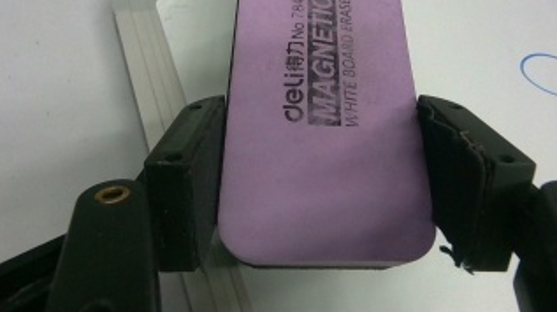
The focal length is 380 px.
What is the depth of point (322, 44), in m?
0.102
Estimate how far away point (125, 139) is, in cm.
14.1
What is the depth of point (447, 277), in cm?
13.9
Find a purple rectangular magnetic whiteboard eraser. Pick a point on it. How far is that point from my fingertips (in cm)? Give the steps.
Where the fingertips would meet: at (317, 137), depth ≈ 11.4 cm
Purple rectangular magnetic whiteboard eraser: at (327, 204), depth ≈ 8.5 cm
Ahead = object depth - fingertip depth = 8.5 - 11.4 = -2.9 cm
Right of the fingertips ≈ 0.0 cm
Down from the fingertips ≈ 1.3 cm
Straight-line distance = √(ahead² + right² + down²) = √((-2.9)² + 0.0² + 1.3²) = 3.2 cm
